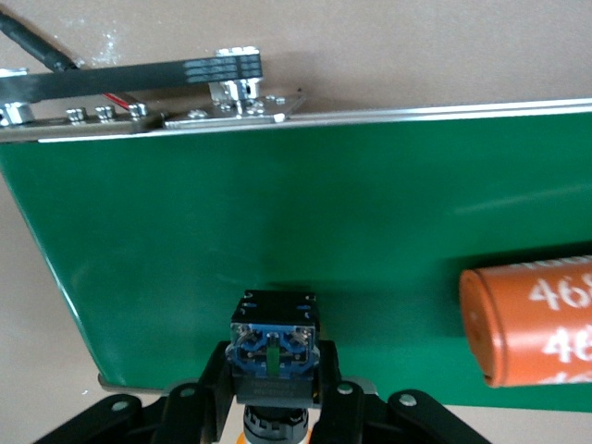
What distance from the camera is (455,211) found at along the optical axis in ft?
0.454

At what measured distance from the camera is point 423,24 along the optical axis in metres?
0.171

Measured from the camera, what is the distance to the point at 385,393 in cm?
18.8

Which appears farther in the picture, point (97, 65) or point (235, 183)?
point (97, 65)

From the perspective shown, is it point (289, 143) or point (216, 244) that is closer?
point (289, 143)

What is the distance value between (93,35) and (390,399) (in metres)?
0.225

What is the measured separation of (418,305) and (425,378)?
4.7 centimetres

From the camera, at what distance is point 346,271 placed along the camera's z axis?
0.157 metres

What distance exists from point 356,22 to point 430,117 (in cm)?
8.2

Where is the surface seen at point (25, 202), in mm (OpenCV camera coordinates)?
(-128, -11, 166)

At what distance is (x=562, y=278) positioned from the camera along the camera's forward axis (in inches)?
5.21

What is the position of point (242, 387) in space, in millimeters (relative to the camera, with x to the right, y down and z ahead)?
(-21, 62, 137)

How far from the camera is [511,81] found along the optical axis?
0.177 meters

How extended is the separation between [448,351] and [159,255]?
145 mm

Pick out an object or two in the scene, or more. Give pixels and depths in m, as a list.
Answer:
- button (275, 346): 0.134 m

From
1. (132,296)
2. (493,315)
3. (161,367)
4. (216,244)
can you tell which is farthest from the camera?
(161,367)

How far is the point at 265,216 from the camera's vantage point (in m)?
0.150

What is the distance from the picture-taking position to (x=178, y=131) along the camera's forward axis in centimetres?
13.9
